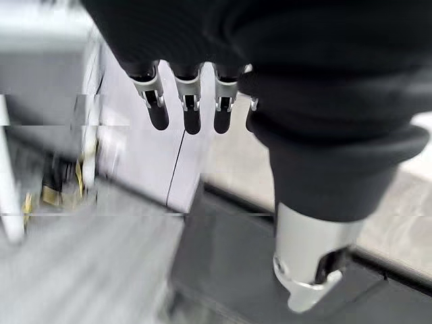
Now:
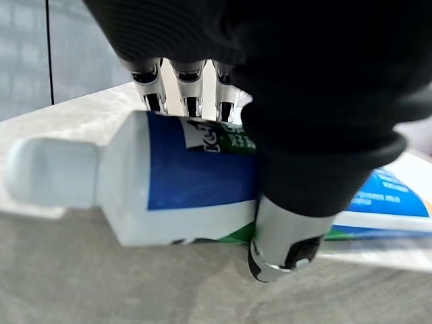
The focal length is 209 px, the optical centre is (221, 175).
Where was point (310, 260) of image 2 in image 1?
on the gripper
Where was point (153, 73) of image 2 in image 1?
on the gripper
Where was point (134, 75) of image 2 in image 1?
on the gripper
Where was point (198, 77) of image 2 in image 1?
on the gripper
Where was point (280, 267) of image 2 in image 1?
on the gripper
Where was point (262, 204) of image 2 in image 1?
on the gripper
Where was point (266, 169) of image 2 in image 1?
on the gripper
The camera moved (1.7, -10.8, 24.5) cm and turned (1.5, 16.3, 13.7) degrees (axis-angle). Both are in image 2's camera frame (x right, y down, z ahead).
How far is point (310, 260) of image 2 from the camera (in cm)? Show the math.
Match in image 1: it moves with the camera, so can't triangulate
Depth by eye ≈ 9.4 cm
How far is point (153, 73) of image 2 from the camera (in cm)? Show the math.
Match in image 1: it moves with the camera, so can't triangulate
Depth by eye ≈ 11.4 cm
